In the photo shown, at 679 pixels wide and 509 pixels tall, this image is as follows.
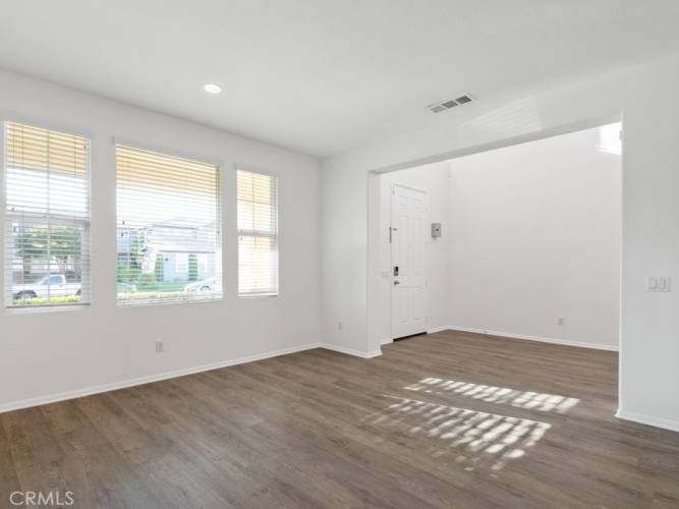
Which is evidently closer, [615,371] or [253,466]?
[253,466]

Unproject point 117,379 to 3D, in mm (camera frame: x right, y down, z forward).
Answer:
(-2221, 1246, 3678)

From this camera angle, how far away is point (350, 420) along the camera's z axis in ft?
9.91

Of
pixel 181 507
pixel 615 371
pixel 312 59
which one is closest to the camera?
pixel 181 507

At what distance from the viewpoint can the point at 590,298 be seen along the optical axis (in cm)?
585

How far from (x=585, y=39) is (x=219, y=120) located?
3.46 m

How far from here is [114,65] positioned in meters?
3.04

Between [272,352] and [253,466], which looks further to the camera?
[272,352]

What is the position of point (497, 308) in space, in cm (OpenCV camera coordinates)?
(279, 97, 680)

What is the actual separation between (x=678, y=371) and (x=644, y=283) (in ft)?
2.22

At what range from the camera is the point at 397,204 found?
624 cm

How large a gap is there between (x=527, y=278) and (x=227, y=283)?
4.92 m

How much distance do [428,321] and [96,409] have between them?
5.27 m

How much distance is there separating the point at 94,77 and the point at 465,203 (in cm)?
612

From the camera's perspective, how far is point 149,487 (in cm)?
209

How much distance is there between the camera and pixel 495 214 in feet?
22.6

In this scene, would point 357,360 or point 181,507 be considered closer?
point 181,507

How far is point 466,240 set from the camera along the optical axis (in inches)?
285

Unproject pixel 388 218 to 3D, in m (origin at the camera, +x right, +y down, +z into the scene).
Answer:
(0.77, -0.57, 5.99)

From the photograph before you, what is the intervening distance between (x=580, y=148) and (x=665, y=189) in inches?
134

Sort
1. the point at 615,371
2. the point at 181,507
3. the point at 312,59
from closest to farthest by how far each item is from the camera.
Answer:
the point at 181,507 → the point at 312,59 → the point at 615,371

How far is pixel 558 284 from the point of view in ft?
20.2

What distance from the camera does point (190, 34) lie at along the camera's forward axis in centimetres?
263
